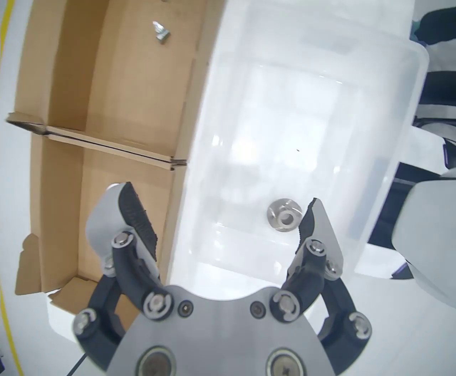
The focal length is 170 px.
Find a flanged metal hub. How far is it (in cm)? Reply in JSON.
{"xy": [283, 216], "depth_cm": 26.8}
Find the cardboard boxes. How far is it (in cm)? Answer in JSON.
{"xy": [64, 106], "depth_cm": 25.8}
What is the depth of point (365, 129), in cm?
25.1
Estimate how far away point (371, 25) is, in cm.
22.4
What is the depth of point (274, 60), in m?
0.25
